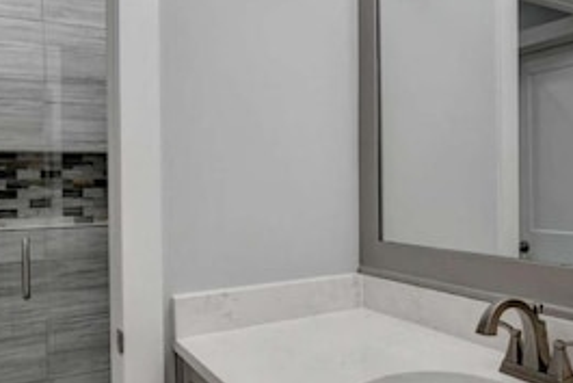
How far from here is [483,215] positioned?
1.27 m

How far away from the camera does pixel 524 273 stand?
1.13m

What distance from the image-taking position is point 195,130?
1.43m

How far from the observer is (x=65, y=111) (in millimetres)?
2816

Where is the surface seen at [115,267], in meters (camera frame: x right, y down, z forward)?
(-0.38, 0.18, 1.39)

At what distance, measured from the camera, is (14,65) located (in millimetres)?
2742

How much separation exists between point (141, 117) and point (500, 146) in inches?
33.1

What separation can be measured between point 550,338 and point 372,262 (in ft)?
2.02

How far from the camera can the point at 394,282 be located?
1.49 meters

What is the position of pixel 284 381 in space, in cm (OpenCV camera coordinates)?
(1, 36, 106)

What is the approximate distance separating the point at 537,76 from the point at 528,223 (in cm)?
32

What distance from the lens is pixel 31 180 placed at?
281 cm

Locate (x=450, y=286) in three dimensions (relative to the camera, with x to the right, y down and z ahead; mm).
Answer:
(415, 235, 1314)

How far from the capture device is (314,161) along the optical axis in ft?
5.18

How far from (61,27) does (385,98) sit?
1862 millimetres

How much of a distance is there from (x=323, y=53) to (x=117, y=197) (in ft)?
2.20

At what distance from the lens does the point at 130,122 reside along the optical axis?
4.44 feet

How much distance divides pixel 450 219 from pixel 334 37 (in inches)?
24.7

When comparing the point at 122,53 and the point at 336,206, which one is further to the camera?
the point at 336,206
